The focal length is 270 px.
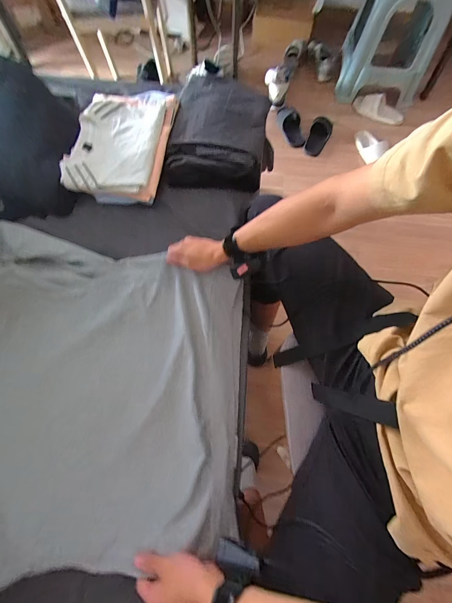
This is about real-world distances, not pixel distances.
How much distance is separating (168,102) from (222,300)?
2.070 ft

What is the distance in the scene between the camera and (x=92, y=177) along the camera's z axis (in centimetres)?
70.4

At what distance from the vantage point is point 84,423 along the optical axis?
1.822 feet

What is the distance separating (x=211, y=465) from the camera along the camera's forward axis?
0.50m

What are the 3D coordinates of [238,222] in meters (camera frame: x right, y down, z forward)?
(0.031, -0.196, 0.669)

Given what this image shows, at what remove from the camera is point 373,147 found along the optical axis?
1276mm

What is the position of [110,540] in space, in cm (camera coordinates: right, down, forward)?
(-19.7, 40.7, 46.0)

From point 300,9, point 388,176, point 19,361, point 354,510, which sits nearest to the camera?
point 388,176

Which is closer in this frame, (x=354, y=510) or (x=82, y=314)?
(x=354, y=510)

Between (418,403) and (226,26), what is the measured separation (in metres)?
2.10

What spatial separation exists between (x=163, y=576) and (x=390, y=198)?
0.64 meters

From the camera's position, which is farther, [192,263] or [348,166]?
[348,166]

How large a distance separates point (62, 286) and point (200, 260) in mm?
344

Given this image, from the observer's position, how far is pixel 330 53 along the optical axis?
1.41 metres

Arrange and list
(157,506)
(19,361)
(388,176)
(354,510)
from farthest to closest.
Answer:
(19,361)
(157,506)
(354,510)
(388,176)

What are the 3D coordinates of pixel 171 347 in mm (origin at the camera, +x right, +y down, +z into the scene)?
(-119, 100, 588)

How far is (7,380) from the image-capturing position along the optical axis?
584mm

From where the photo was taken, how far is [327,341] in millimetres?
522

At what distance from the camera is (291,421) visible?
0.55 m

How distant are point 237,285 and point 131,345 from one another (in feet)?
0.89

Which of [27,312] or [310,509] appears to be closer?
[310,509]

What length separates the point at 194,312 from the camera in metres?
0.59

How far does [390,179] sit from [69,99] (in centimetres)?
93.8
